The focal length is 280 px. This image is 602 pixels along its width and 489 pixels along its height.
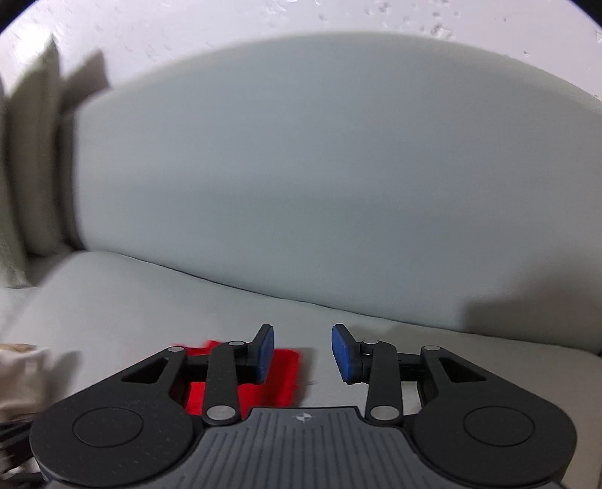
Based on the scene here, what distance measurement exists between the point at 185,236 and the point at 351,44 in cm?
30.6

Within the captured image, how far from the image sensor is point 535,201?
0.21 m

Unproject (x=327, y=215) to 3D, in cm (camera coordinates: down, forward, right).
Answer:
(-5.0, 28.4, 2.2)

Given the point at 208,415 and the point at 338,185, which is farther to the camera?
the point at 338,185

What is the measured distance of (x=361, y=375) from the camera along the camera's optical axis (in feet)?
0.30

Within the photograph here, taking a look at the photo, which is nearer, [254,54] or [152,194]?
[254,54]

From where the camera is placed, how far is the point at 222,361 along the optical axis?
82 millimetres

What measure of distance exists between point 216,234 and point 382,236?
0.20 metres

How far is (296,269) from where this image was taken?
315mm

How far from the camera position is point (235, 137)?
28.3 cm

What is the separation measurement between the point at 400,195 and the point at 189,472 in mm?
266

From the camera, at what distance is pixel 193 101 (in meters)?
0.28

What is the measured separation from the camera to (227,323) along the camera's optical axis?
283 millimetres

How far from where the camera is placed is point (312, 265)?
1.007 feet

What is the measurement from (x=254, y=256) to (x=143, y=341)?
0.16 metres

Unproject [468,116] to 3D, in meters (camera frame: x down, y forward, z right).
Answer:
(-0.140, 0.206, 0.155)
